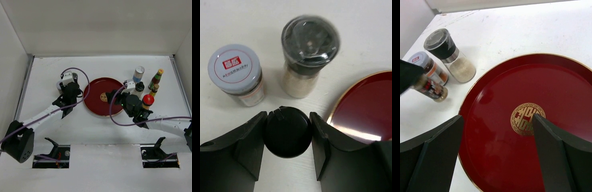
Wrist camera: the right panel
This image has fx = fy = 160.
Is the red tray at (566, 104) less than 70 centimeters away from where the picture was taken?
yes
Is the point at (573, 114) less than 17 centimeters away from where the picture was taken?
no
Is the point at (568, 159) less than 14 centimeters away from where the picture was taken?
yes
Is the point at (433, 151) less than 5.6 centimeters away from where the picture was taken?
no
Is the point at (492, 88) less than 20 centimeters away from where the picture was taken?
no
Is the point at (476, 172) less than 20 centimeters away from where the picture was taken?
no
